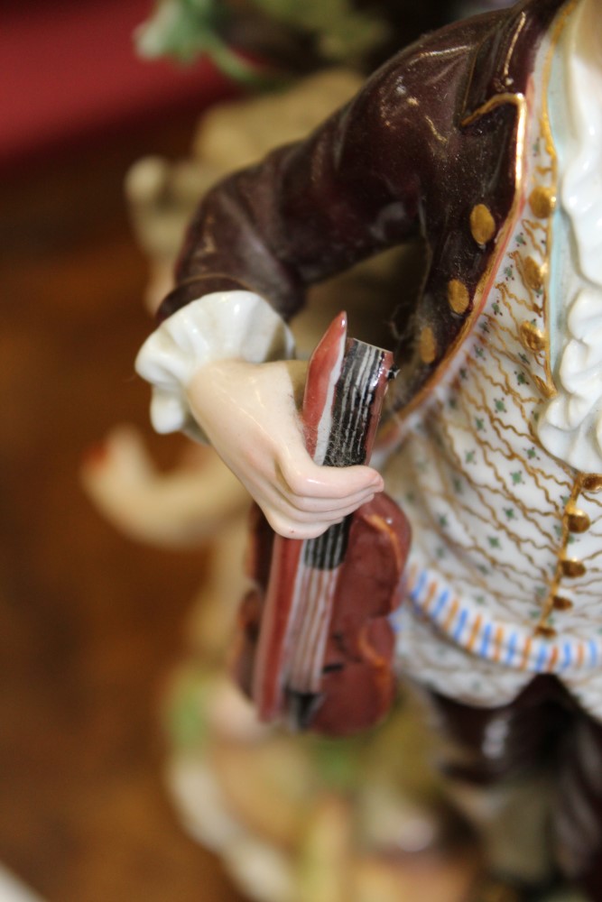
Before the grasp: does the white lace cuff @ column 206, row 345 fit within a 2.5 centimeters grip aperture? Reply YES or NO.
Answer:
YES
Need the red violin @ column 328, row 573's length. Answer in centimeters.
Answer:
3.9 centimeters or so.
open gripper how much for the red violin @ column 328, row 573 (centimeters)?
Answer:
Probably around 1.4 centimeters.
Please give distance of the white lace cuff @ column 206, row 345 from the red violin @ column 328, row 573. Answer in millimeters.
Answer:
I get 24 millimeters.
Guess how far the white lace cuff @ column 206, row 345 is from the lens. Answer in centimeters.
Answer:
Looks like 14.1 centimeters.
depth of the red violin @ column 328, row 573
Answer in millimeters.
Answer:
About 144 millimeters.
